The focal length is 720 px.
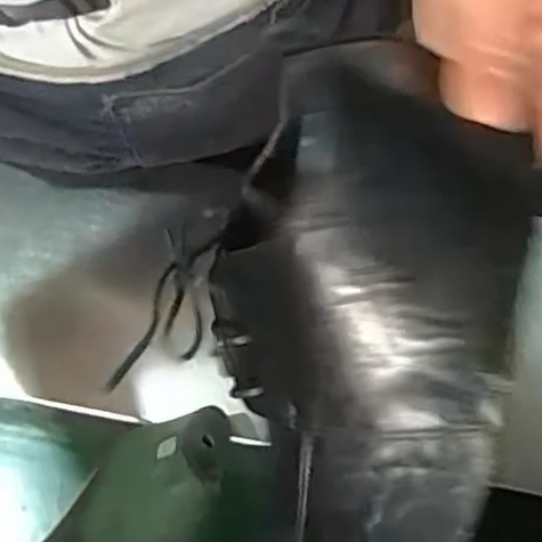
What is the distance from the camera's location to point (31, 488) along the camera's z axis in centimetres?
56.1

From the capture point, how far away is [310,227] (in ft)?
0.77

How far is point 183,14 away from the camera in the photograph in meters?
0.39

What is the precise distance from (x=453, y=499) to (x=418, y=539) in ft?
0.06

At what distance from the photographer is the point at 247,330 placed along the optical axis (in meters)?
0.27

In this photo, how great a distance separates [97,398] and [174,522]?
0.17m

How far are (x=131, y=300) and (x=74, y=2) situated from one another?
26.4 cm

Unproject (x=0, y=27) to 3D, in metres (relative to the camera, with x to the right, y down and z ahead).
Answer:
(-0.137, -0.122, 0.394)

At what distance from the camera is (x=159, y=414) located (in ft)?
1.78

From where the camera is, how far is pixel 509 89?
234mm

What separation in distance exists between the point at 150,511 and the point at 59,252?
0.26 meters

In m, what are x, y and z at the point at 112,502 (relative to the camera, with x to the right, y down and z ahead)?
(-0.093, 0.137, 0.421)

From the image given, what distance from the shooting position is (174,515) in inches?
15.90

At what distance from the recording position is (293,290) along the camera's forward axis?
24.8 centimetres

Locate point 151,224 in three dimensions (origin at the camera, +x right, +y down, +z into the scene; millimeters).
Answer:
(-96, -35, 599)

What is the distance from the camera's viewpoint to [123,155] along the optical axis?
0.56 meters
